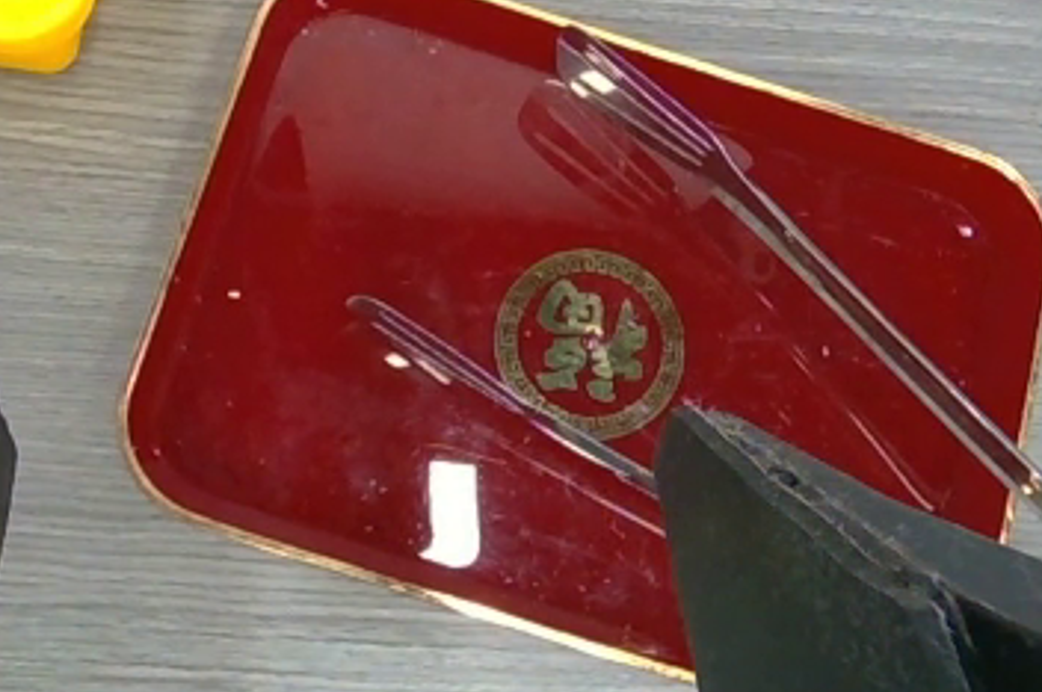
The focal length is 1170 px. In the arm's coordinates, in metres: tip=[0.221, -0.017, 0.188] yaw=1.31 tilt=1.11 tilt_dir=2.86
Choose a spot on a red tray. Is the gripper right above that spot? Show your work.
Red tray: at (395, 161)
Where the gripper would land: (318, 508)
Error right in the image ≈ 0.022 m
Error up in the image ≈ 0.100 m
Image right, in the arm's axes = (cos(yaw), sin(yaw)) = (cos(1.31), sin(1.31)) = (0.258, 0.966)
Image up, in the arm's axes = (-sin(yaw), cos(yaw)) = (-0.966, 0.258)
Move = error right · image right + error up · image up = 0.022 · (0.258, 0.966) + 0.100 · (-0.966, 0.258) = (-0.091, 0.047) m
Goal = tip + move = (0.221, -0.017) + (-0.091, 0.047) = (0.130, 0.030) m
Length of the move = √((-0.091)² + 0.047²) = 0.102 m
Lined up (within 0.02 m)? 0.102 ≥ 0.02, so no
